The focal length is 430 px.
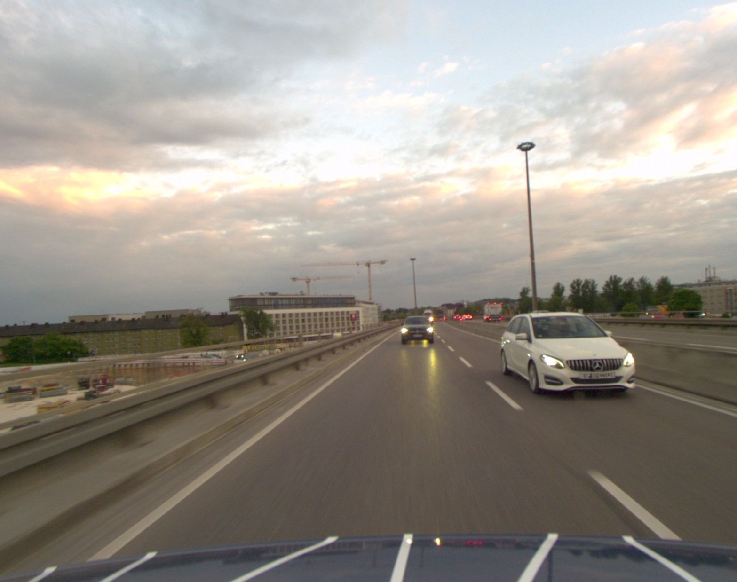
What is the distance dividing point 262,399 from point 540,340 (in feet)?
20.3

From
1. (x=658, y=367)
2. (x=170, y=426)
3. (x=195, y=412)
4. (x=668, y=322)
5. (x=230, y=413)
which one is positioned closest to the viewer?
(x=170, y=426)

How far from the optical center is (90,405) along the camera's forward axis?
52.1 m

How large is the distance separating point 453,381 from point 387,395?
2.00 m

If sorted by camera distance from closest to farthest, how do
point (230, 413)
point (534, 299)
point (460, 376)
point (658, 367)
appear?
point (230, 413)
point (658, 367)
point (460, 376)
point (534, 299)

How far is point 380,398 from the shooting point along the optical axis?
28.6 ft

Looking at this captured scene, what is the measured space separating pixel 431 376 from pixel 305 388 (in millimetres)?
3399

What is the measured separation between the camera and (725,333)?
18.4m

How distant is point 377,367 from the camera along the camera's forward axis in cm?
1426

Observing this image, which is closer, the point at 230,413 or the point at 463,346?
the point at 230,413

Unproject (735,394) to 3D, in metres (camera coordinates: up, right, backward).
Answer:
(-1.75, 6.35, -6.66)

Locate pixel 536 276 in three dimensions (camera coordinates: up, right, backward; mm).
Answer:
(2779, 30531, -74124)

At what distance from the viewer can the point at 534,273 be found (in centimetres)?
7430

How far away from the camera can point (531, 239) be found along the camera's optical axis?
74760 millimetres

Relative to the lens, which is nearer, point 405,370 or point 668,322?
point 405,370

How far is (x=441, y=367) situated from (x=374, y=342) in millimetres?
13221

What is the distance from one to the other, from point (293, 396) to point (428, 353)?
10.2 metres

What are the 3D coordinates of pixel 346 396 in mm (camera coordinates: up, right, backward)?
(-2296, -413, -9336)

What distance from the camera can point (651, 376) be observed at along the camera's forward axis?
8.89 metres

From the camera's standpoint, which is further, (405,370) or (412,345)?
(412,345)

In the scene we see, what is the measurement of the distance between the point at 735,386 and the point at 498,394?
4.12m

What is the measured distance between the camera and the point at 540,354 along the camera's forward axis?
341 inches

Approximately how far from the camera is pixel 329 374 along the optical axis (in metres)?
12.8
